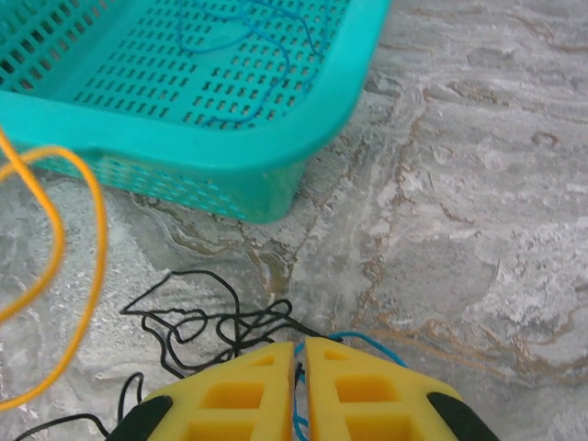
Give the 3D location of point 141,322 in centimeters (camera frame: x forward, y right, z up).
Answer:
(17.5, -7.5, -5.0)

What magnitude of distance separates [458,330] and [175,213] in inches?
6.28

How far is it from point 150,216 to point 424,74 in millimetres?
202

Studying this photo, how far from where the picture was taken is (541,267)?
0.572 feet

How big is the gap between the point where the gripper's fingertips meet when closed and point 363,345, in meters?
0.079

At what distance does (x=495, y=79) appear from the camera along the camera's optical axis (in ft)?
0.784

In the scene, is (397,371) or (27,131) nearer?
(397,371)

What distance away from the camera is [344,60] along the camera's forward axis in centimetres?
10.1

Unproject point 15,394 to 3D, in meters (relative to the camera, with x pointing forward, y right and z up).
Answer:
(0.164, -0.129, -0.080)

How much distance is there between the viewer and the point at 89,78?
26.5 centimetres

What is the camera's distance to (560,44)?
25.1 centimetres

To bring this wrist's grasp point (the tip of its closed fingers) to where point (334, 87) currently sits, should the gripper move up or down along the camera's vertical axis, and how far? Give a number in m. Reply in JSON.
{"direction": "up", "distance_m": 0.071}

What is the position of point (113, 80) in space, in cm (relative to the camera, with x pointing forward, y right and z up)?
(26.2, -13.4, 10.4)

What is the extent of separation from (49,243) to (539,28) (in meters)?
0.359

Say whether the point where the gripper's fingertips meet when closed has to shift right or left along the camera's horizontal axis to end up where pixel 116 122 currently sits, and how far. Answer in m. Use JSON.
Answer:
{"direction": "left", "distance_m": 0.049}

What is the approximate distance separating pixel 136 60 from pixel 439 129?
0.743 ft

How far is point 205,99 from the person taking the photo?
0.802 feet

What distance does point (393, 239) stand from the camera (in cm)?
18.8

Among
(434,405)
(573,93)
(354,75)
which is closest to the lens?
(434,405)

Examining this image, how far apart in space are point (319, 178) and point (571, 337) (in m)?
0.143

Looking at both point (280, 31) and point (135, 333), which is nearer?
point (135, 333)

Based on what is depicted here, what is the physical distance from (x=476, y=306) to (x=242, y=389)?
137 mm

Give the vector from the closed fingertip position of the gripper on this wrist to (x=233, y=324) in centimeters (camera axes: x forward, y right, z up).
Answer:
(7.9, -3.1, -1.5)

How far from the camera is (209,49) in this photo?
26.9 centimetres

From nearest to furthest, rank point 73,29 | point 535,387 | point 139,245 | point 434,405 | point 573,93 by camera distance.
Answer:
point 434,405 < point 535,387 < point 139,245 < point 573,93 < point 73,29

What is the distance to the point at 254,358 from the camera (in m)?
0.080

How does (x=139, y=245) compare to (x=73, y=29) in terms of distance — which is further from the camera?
(x=73, y=29)
